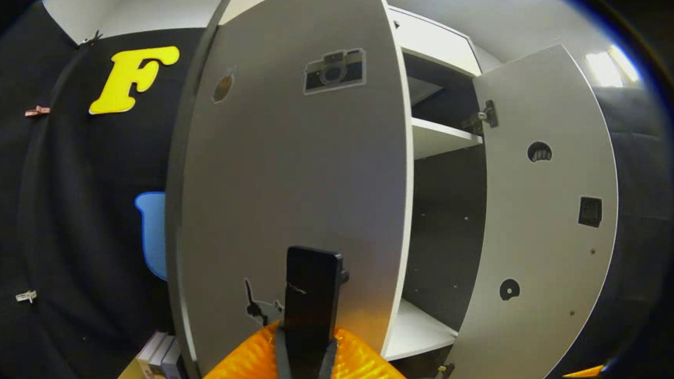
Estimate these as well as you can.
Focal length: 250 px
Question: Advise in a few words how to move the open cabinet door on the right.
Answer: Swing it gently on its hinges.

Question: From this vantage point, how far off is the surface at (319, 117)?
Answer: ~159 millimetres

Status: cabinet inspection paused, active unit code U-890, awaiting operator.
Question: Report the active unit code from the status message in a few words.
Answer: U-890

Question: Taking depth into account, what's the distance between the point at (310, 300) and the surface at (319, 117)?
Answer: ~125 millimetres

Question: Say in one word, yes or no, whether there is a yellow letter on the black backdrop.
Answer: Yes

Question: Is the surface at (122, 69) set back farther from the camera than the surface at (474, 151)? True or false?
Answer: true

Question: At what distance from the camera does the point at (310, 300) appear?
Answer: ~105 millimetres

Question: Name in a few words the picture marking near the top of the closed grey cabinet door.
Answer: A camera sticker

